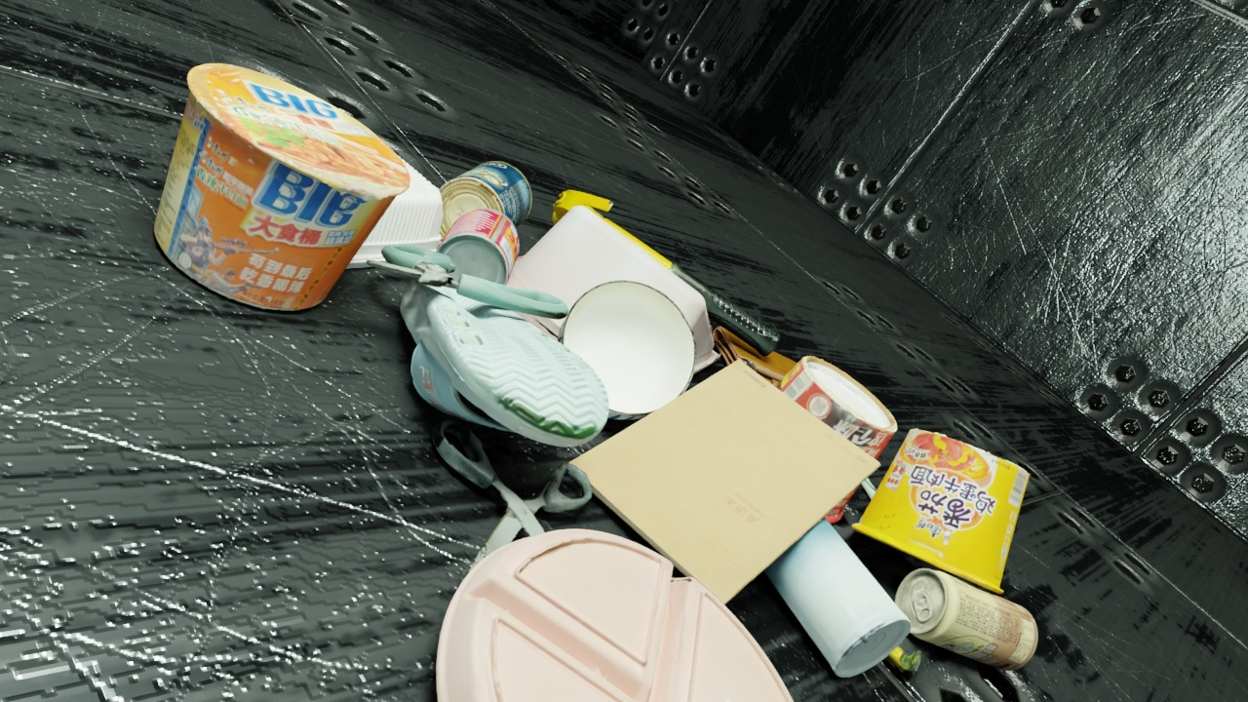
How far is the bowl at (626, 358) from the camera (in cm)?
75.9
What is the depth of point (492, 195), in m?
0.860
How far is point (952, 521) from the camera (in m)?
0.755
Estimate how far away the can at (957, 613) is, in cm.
75.8
